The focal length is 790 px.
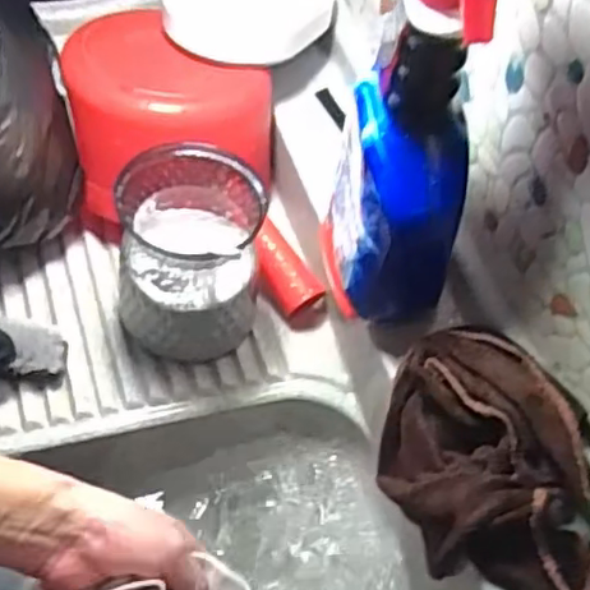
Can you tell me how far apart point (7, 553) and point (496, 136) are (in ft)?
1.280

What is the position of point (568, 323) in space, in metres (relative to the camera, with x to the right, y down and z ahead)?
(0.165, 0.020, 0.485)

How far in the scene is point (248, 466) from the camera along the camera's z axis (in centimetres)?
63.6

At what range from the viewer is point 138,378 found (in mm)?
593

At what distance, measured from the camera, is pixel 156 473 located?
24.85 inches

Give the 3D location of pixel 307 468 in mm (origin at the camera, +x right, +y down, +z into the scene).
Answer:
(10, 143, 634)

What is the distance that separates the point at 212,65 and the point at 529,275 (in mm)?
298

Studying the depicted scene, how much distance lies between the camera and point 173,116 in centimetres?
61.2

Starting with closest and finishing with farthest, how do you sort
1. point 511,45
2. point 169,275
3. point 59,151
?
point 511,45 → point 169,275 → point 59,151

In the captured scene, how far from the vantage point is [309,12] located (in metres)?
0.679

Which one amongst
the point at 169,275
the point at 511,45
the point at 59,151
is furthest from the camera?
the point at 59,151

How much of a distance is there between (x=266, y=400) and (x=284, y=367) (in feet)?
0.102

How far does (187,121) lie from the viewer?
24.12 inches

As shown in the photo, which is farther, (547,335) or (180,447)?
(180,447)

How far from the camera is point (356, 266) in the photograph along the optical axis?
1.737 ft

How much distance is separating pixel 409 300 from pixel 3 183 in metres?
0.291

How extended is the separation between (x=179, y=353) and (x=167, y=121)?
0.171m

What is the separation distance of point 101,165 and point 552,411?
1.262ft

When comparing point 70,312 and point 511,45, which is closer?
point 511,45

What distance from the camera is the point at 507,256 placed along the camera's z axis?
535 millimetres

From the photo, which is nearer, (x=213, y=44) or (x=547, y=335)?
(x=547, y=335)

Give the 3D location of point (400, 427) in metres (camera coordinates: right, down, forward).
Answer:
(0.070, 0.089, 0.520)

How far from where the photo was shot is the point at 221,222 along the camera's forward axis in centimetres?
63.0
